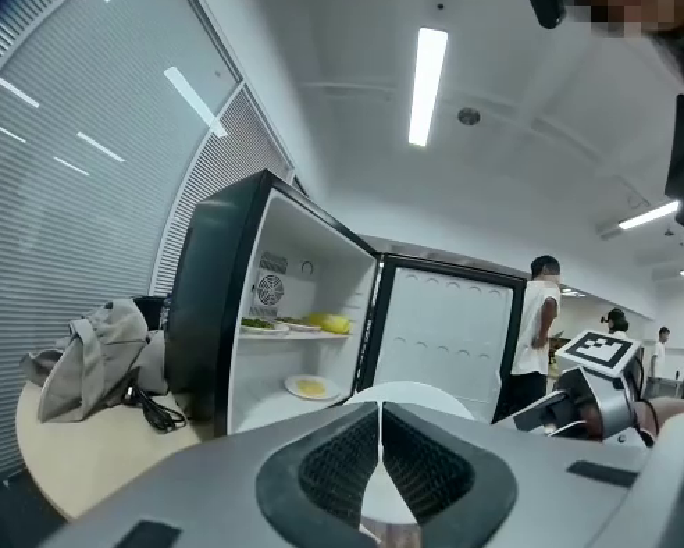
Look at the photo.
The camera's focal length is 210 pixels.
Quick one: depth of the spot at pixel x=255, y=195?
about 0.31 m

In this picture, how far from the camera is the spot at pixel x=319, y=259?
about 0.70 m

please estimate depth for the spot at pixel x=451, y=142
about 2.60 m

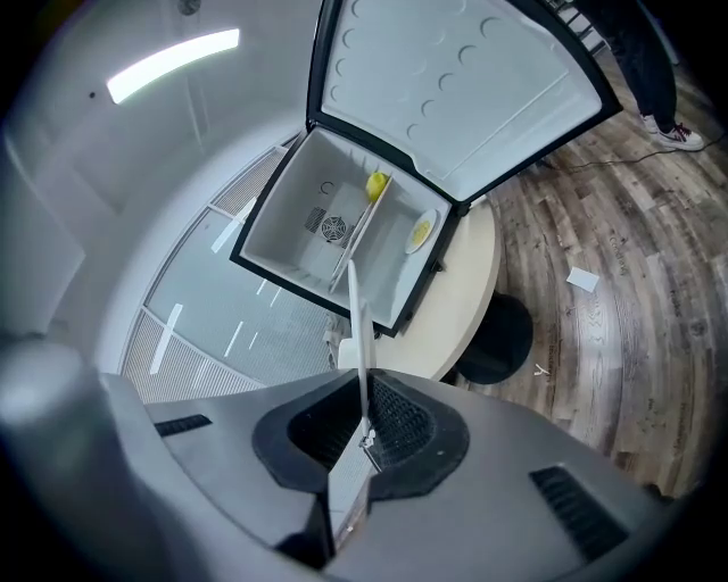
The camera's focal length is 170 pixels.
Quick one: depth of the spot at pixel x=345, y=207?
about 0.57 m

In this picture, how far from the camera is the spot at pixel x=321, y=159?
about 0.45 m

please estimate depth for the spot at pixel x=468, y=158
about 0.27 m

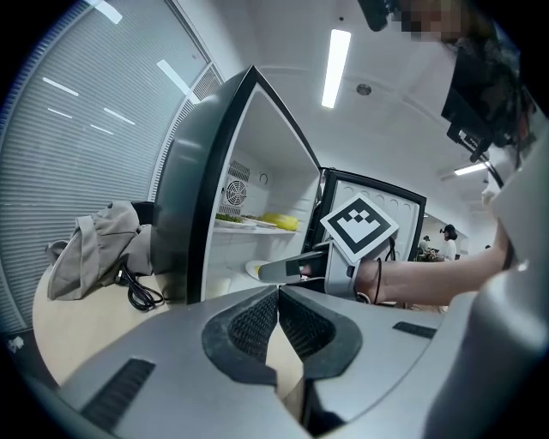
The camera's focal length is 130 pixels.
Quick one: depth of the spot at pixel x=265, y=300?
about 0.08 m

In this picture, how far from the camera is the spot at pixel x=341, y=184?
about 0.43 m

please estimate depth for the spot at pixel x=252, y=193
about 0.48 m

